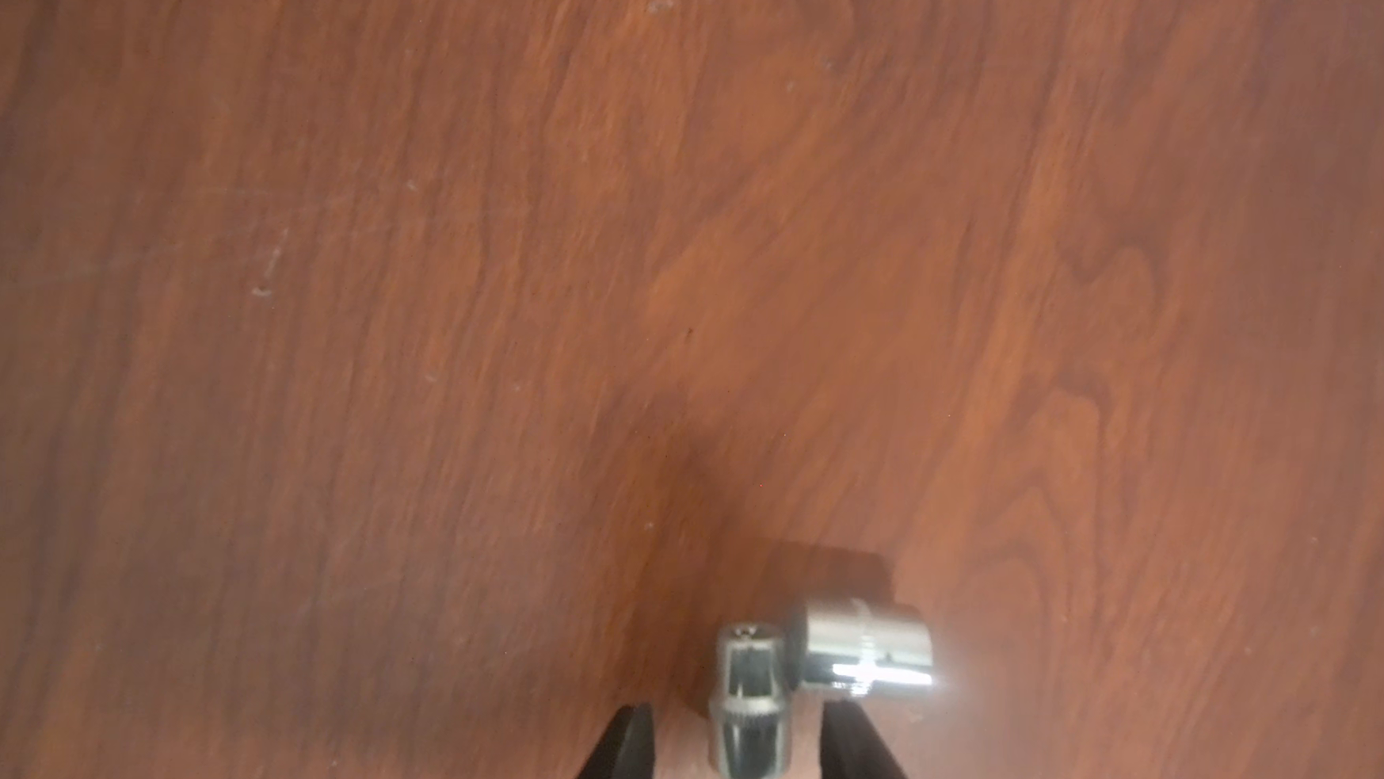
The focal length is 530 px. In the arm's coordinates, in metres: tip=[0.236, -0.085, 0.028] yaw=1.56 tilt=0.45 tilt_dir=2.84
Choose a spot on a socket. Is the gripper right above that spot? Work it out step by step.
Socket: at (752, 702)
Going straight down, the gripper lands at: (741, 705)
Offset right in the picture ≈ 0.002 m
Offset up in the picture ≈ 0.000 m
Picture right, in the arm's axes = (cos(yaw), sin(yaw)) = (cos(1.56), sin(1.56)) = (0.011, 1.000)
Picture up, in the arm's axes = (-sin(yaw), cos(yaw)) = (-1.000, 0.011)
Move = offset right × picture right + offset up × picture up = 0.002 × (0.011, 1.000) + 0.000 × (-1.000, 0.011) = (0.000, 0.002) m
Goal = tip + move = (0.236, -0.085) + (0.000, 0.002) = (0.236, -0.083) m
Length of the move = √(0.000² + 0.002²) = 0.002 m
Lined up (within 0.02 m)? 0.002 < 0.02, so yes
